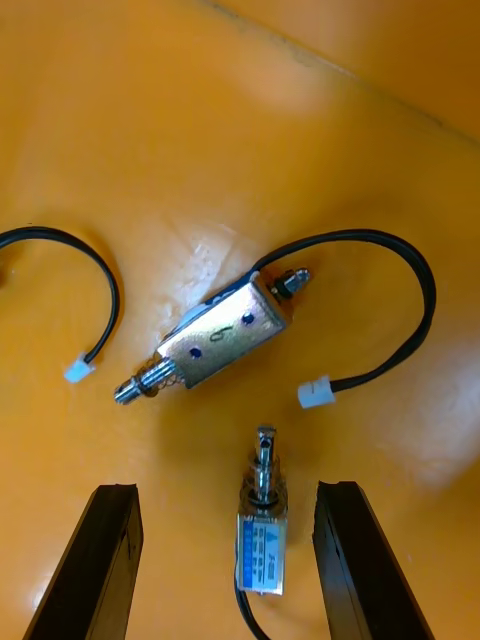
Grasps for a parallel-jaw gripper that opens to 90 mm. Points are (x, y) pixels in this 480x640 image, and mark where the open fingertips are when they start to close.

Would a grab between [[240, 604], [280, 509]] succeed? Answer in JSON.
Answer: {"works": false, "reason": "finger_hits_object"}

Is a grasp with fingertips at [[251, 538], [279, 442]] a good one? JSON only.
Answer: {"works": false, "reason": "too_narrow"}

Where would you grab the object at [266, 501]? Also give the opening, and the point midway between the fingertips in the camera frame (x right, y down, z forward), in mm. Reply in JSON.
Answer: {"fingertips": [[204, 487], [328, 502]], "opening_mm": 37, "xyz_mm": [10, 55, 116]}

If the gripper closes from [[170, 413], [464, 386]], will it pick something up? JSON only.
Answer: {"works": false, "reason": "slips"}

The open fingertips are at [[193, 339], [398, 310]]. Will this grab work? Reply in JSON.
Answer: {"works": false, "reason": "too_narrow"}

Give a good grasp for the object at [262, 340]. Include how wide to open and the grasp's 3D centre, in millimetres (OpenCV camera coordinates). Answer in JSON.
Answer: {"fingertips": [[225, 224], [366, 409]], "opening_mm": 59, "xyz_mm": [17, 3, 98]}

